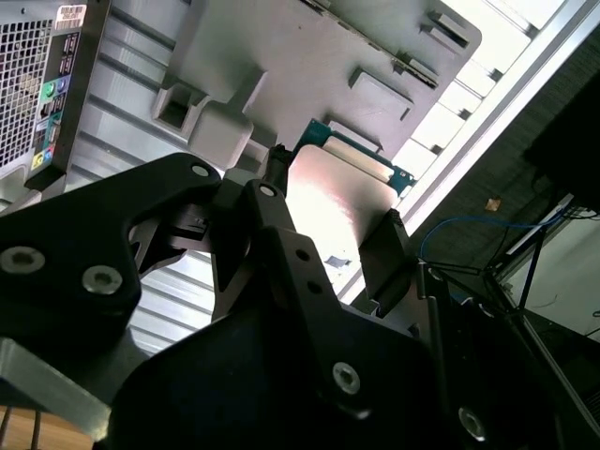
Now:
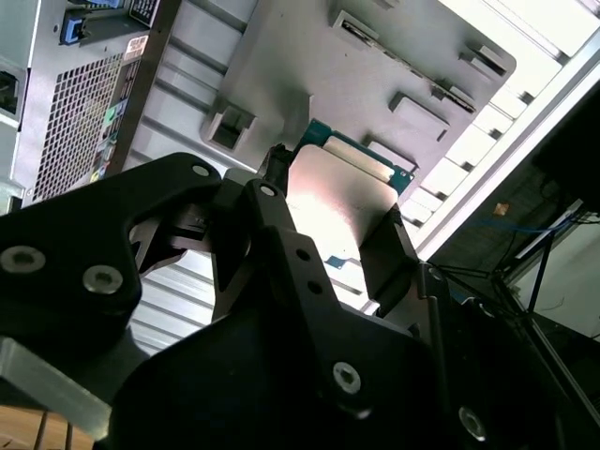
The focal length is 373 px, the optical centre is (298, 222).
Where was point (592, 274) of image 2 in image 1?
[584, 270]
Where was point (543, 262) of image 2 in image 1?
[534, 258]
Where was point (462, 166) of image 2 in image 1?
[431, 149]
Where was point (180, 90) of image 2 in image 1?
[127, 67]
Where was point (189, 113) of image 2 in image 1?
[139, 92]
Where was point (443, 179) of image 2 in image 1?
[411, 163]
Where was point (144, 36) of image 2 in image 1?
[81, 5]
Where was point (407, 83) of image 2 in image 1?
[366, 58]
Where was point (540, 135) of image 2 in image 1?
[511, 115]
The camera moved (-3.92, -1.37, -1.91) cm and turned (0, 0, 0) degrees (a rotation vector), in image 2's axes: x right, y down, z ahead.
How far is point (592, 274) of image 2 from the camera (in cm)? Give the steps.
Same point in image 1: (584, 270)
Lens distortion: small
Without the rotation = (584, 270) rotated by (0, 0, 0) degrees = (584, 270)
Shift in x = 584 − 592 = -8 px, too small to triangulate
Depth by eye ≈ 131.1 cm
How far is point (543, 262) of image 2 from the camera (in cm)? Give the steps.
Same point in image 1: (534, 258)
Lens distortion: small
Without the rotation = (534, 258) rotated by (0, 0, 0) degrees = (534, 258)
Shift in x = 534 − 543 = -9 px, too small to triangulate
Depth by eye ≈ 116.7 cm
